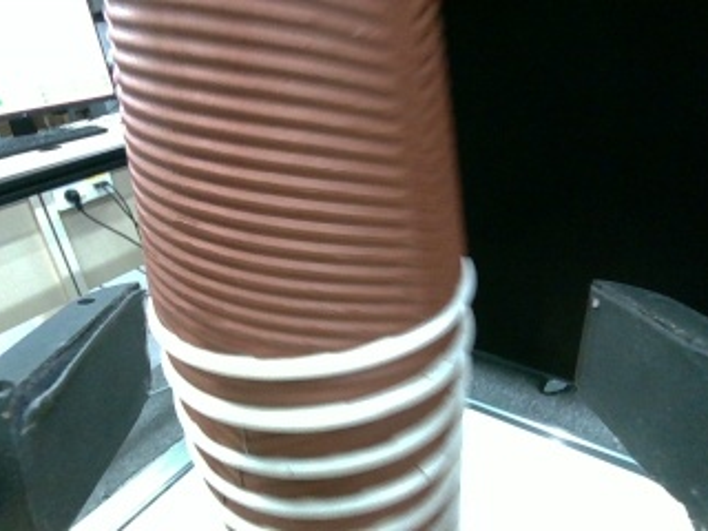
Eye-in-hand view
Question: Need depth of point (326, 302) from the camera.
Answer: About 0.095 m.

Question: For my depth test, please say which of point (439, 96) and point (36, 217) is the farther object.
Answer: Point (36, 217).

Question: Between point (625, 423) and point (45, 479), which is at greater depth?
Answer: Point (625, 423).

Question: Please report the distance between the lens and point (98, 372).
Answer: About 0.074 m.

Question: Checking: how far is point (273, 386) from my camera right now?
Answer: About 0.101 m.

